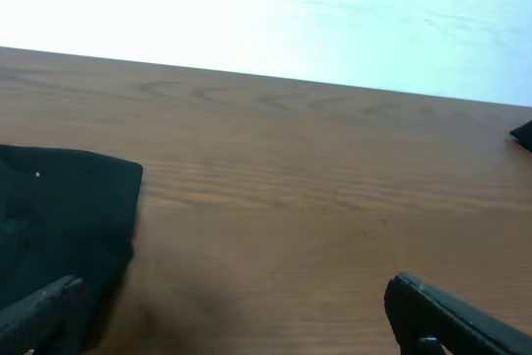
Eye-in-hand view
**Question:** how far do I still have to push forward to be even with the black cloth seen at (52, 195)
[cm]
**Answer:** around 13.3 cm

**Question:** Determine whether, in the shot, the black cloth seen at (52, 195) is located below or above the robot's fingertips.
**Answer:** above

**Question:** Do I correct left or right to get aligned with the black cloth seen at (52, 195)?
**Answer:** left

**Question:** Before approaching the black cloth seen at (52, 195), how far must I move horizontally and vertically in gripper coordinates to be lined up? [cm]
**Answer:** left: 13.5 cm and down: 4.2 cm

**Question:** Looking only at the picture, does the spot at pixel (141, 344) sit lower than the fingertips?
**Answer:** yes

